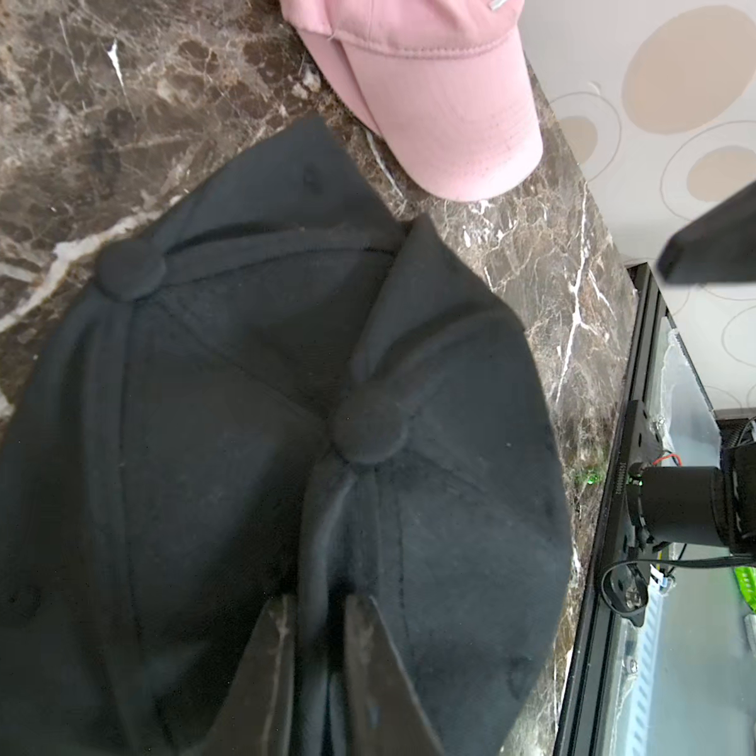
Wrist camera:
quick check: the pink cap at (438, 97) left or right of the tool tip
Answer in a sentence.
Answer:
To center on the pink cap at (438, 97), the arm must translate right.
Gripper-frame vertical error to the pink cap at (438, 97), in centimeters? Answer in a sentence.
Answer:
The up/down offset of the pink cap at (438, 97) from the tool axis, in the gripper's own frame, is 11.2 centimeters up.
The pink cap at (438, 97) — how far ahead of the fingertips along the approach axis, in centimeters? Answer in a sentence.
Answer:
Along the gripper's pointing direction, the pink cap at (438, 97) lies ahead of the fingertips by 21.8 centimeters.
